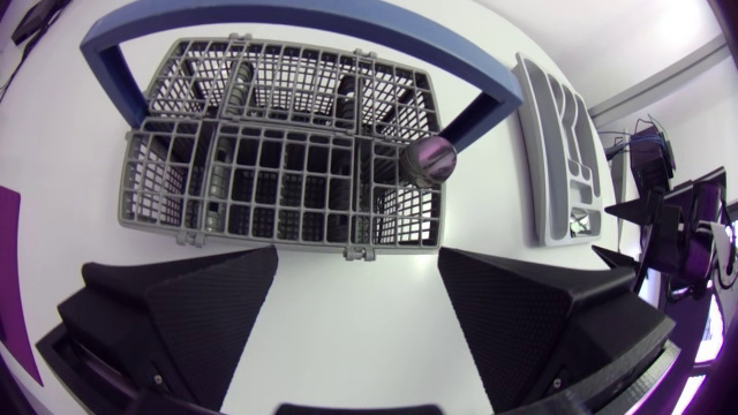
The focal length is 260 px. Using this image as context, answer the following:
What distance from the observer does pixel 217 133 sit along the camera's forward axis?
0.141m

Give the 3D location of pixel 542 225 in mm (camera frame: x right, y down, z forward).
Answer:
(287, 58, 331)

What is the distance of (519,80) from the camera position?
393mm

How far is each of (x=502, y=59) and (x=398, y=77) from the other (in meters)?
0.410

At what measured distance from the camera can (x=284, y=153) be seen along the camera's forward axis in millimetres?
153

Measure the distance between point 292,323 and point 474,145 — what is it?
0.334m

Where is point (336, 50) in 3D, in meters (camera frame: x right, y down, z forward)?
(-0.017, -0.106, 0.181)

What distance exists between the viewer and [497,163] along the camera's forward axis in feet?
1.191

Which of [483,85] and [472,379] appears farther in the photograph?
[472,379]

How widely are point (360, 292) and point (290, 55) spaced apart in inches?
9.25

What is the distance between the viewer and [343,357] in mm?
240

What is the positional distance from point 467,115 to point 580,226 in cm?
49.4

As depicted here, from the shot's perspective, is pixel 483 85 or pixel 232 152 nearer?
pixel 483 85

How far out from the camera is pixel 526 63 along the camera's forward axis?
399 millimetres

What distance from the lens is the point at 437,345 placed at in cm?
27.1

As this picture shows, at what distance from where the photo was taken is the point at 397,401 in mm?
240

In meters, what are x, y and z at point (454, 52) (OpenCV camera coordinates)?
(0.035, -0.049, 0.081)

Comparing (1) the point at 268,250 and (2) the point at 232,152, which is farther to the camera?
(2) the point at 232,152

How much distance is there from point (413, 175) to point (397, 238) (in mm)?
41

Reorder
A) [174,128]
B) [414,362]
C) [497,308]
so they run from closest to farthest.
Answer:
[497,308]
[174,128]
[414,362]

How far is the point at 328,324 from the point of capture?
24.5 centimetres

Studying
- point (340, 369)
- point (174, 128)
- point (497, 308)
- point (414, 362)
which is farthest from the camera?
point (414, 362)

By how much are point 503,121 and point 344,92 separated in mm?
334
